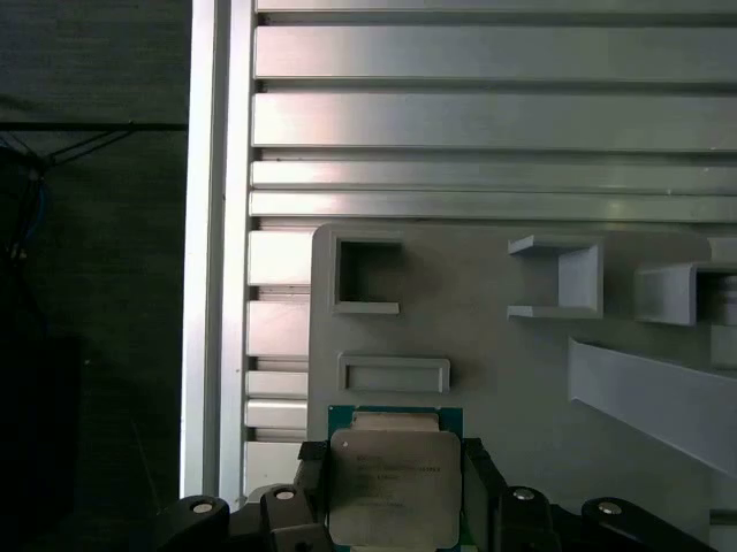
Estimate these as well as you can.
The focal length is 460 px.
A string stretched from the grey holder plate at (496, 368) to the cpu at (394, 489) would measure 12cm.
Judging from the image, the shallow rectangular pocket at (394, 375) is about 6cm long.
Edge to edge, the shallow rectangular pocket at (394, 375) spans 2cm.
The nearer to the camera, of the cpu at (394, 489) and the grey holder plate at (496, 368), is the cpu.
